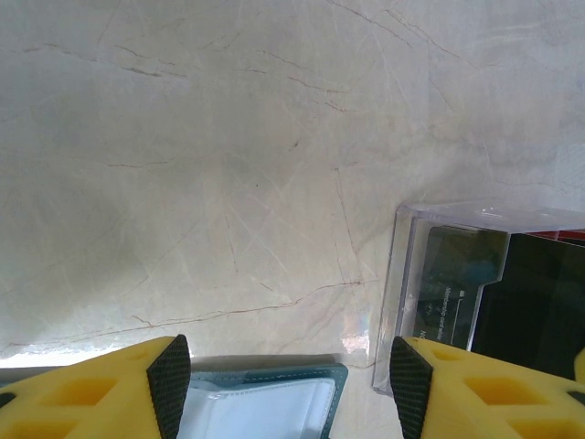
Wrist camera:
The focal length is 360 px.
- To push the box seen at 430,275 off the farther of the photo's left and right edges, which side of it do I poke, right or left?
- right
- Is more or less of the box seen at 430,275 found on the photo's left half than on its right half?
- less
